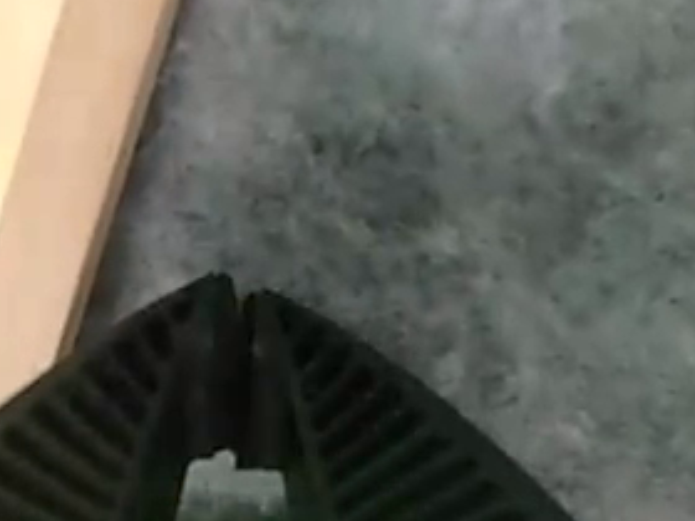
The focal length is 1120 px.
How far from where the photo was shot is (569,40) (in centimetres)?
11.5

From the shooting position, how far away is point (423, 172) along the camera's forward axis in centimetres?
12.0

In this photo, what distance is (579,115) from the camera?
0.385 ft

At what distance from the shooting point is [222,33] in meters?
0.12

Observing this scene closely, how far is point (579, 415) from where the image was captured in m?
0.13

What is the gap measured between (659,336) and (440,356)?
24 millimetres

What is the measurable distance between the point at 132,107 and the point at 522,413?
54 mm

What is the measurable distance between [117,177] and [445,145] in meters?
0.04

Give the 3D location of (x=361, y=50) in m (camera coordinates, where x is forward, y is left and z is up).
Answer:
(0.116, -0.001, 0.022)

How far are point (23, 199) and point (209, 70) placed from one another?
0.02 m

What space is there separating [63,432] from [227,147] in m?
0.04

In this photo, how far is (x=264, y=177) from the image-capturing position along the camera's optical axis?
0.395ft

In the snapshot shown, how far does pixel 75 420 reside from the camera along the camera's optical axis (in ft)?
0.33

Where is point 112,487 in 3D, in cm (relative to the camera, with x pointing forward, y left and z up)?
(9.3, 1.9, -1.8)

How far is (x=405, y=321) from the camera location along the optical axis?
0.407 ft

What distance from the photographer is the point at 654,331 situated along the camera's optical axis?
12.4 centimetres

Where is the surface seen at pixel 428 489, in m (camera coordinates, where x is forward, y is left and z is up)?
(0.093, -0.006, -0.018)
